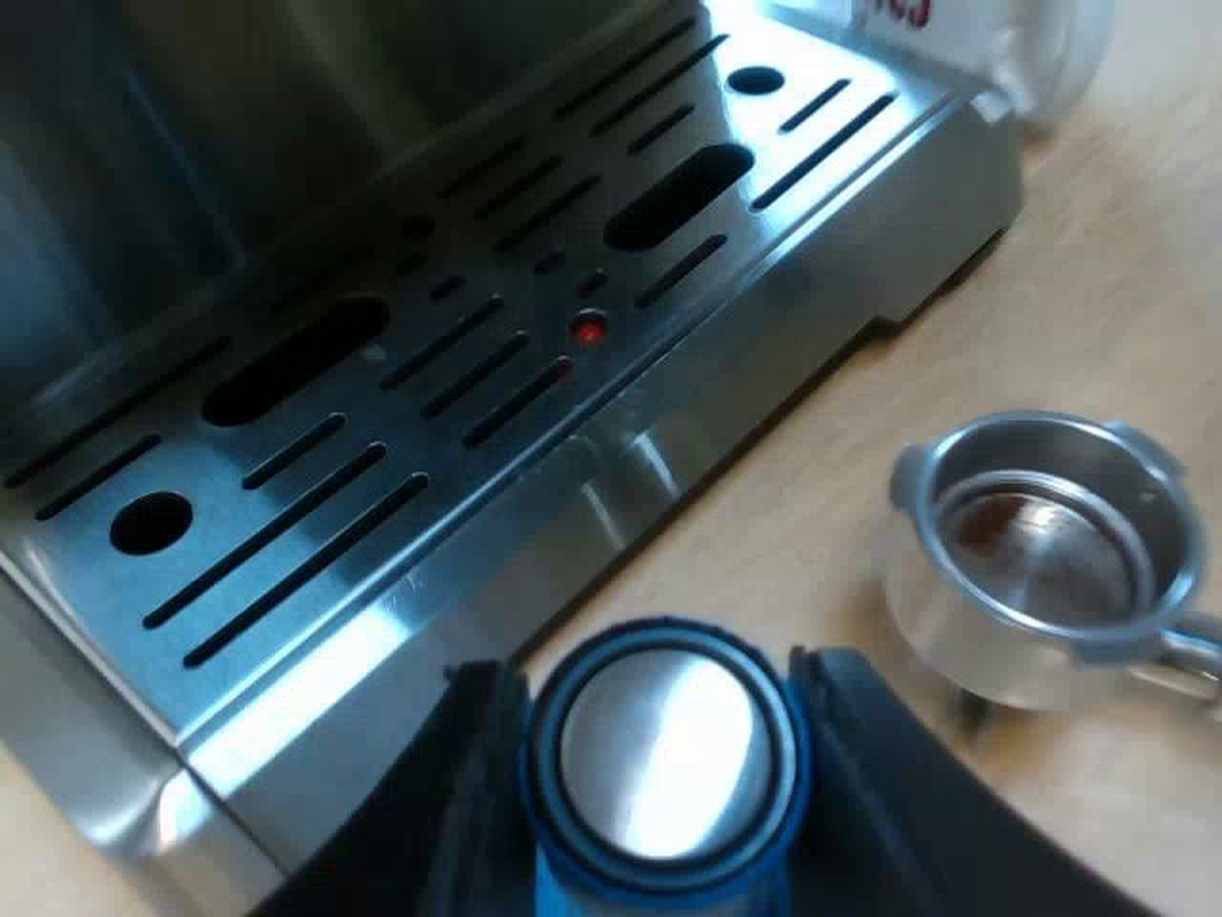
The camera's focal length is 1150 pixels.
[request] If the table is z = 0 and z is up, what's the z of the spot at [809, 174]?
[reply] It's 5.7 centimeters up.
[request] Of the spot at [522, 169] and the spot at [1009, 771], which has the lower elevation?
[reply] The spot at [1009, 771] is lower.
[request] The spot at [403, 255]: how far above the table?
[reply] It's 5.7 centimeters up.
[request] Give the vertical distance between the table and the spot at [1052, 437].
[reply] It's 6.2 centimeters up.
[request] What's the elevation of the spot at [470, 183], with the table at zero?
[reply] It's 5.8 centimeters up.
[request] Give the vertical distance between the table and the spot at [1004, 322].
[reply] It's 0.0 centimeters up.
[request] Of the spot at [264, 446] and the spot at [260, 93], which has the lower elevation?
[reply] It's the spot at [264, 446].
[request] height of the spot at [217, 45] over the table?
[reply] Its height is 11.8 centimeters.
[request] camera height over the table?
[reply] The camera is at 26.1 centimeters.
